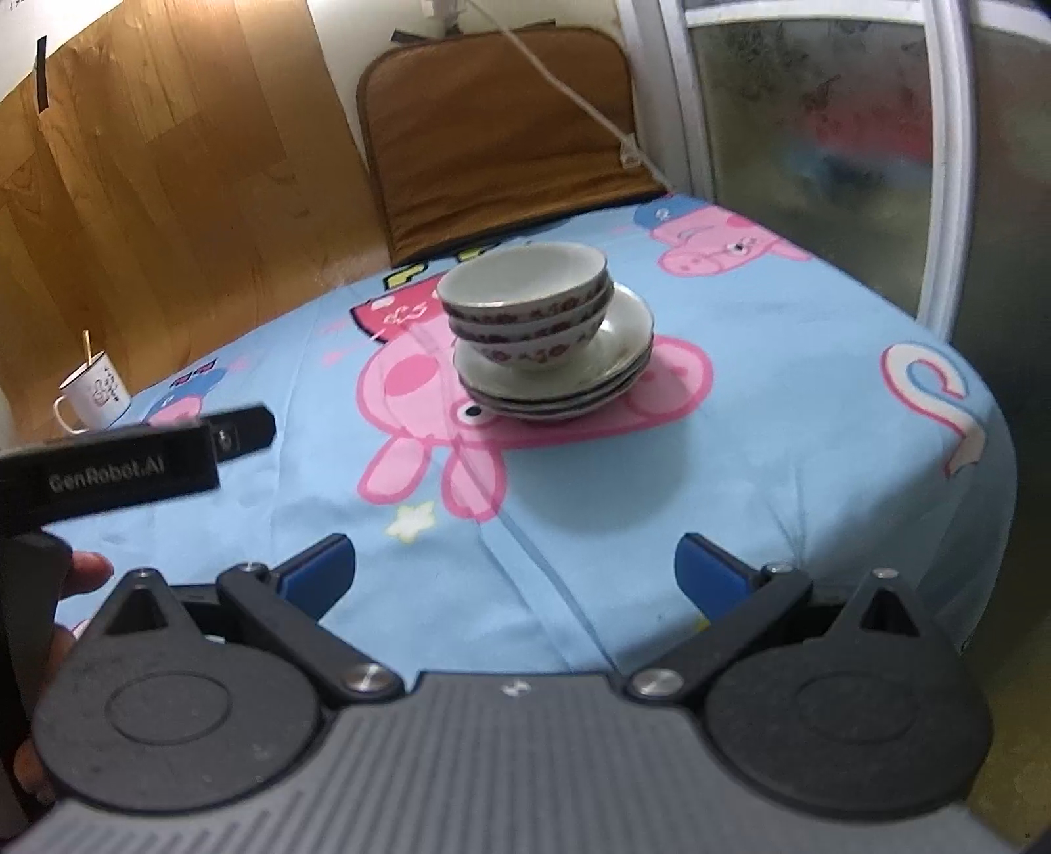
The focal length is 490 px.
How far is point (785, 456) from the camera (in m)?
0.221
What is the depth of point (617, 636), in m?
0.181
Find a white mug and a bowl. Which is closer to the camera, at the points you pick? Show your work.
White mug: pixel (92, 389), depth ~ 46.9 cm
Bowl: pixel (509, 274), depth ~ 27.8 cm
Compare the depths: 27.8 < 46.9
Closer to the camera: bowl
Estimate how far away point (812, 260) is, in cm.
34.3
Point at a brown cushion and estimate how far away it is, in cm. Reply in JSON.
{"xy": [476, 149], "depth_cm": 57.3}
